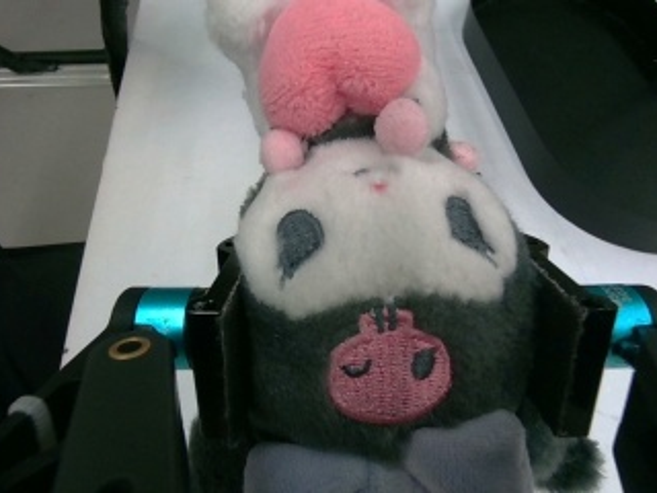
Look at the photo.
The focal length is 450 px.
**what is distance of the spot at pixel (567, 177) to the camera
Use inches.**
10.5 inches.

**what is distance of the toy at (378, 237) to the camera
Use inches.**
2.3 inches.

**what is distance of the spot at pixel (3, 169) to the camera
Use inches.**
48.1 inches.

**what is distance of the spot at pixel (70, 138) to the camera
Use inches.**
50.5 inches.

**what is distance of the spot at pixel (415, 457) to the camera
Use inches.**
2.3 inches.

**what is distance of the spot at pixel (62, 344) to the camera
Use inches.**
16.3 inches.

